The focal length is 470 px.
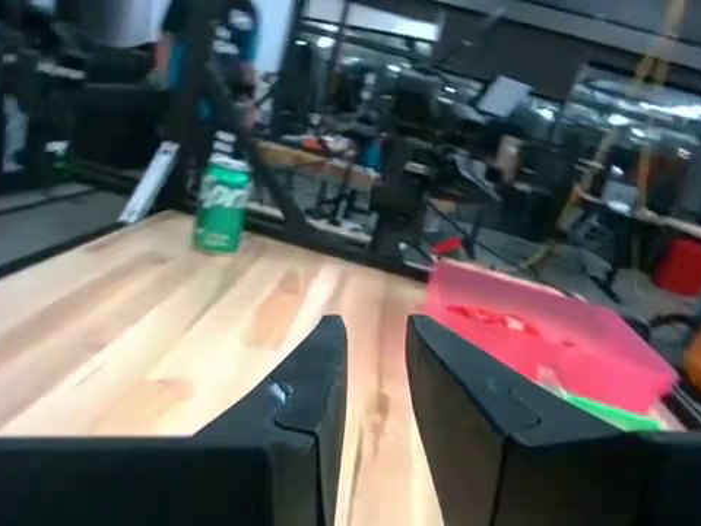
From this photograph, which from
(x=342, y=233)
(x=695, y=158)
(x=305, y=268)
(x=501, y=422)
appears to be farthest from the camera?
(x=695, y=158)

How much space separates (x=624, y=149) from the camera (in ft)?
13.601

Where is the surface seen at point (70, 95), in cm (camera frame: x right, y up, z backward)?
(-43.6, 26.0, -72.7)

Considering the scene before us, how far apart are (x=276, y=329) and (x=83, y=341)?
181 millimetres

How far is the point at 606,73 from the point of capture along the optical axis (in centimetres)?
403.9

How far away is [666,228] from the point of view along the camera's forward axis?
4.100 meters

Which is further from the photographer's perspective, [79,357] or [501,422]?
[79,357]

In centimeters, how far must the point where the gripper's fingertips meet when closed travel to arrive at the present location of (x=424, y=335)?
1.7

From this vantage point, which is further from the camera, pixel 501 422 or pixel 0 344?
pixel 0 344

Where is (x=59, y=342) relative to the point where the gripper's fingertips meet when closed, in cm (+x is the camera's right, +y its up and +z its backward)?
(-24.4, -4.7, -27.0)

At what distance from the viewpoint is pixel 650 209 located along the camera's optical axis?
422.0 cm

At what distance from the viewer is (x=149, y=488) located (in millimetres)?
36

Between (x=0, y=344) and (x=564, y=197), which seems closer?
(x=0, y=344)

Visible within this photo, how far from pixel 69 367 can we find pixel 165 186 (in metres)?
0.452

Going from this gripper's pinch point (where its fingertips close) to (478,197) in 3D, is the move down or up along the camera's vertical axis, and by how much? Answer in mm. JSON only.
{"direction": "up", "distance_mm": 97}

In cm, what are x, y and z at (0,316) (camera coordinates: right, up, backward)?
(-29.4, -4.5, -39.1)

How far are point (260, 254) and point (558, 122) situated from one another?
13.768 ft

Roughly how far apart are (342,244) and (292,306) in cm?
23.4

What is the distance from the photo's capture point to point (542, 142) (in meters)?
3.959

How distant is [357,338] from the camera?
1.736 feet

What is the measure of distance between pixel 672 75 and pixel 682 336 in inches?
88.77

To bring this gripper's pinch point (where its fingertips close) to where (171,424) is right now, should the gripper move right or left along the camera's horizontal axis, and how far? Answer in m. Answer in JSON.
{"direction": "left", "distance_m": 0.134}

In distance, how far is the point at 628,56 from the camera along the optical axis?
3.987 meters

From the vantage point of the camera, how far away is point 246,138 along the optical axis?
0.720 metres

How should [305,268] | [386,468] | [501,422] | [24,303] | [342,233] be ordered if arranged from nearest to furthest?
[501,422] → [386,468] → [24,303] → [305,268] → [342,233]

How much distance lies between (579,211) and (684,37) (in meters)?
1.591

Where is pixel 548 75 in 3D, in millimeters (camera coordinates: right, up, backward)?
(1707, 1621, -4114)
